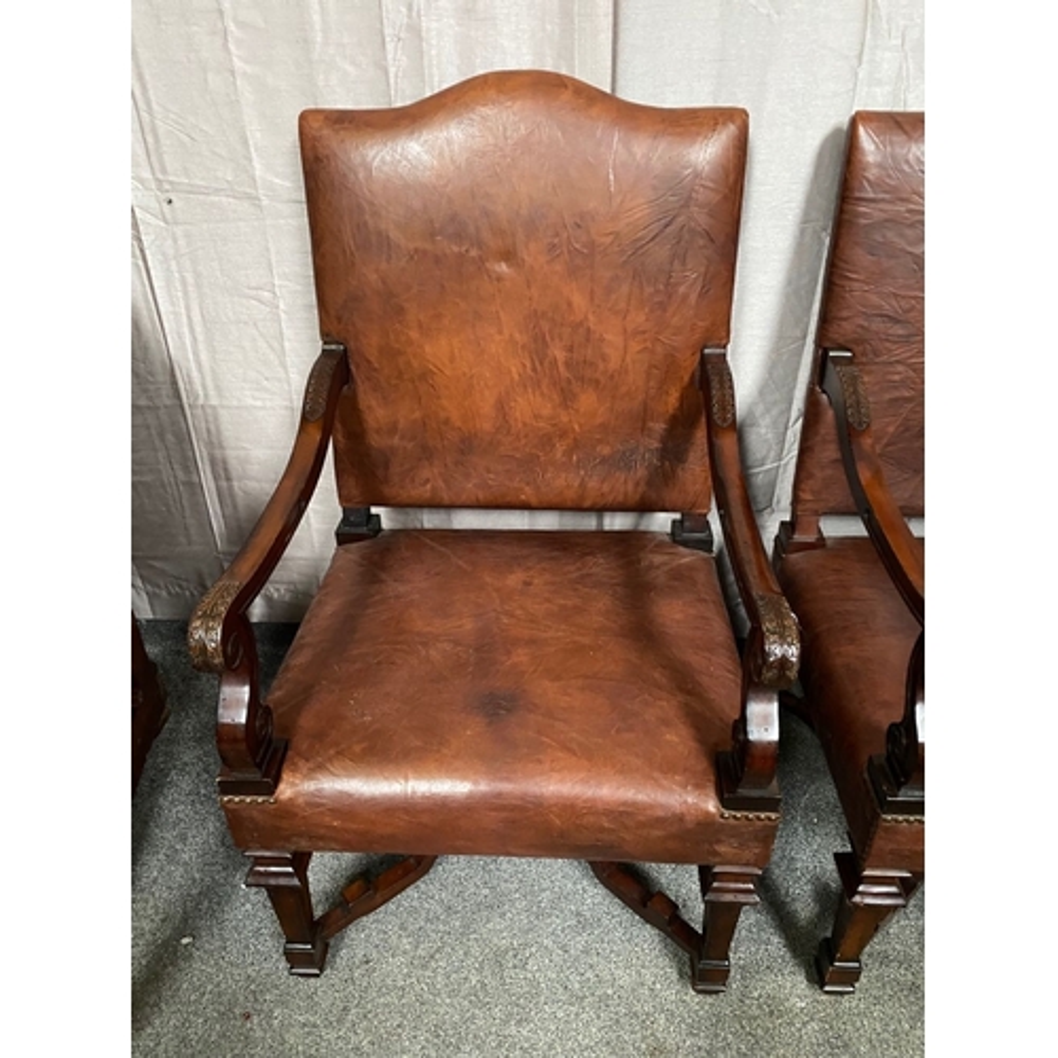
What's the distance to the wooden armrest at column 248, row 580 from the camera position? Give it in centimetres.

142.2 centimetres

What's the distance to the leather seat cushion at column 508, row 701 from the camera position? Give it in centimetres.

151.9 centimetres

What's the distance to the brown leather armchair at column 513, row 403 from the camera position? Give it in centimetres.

169.0 centimetres

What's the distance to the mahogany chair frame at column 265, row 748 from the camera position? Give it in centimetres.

146.3 centimetres

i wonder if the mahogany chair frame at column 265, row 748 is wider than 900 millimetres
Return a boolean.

false

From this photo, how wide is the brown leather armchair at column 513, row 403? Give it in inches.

23.2 inches

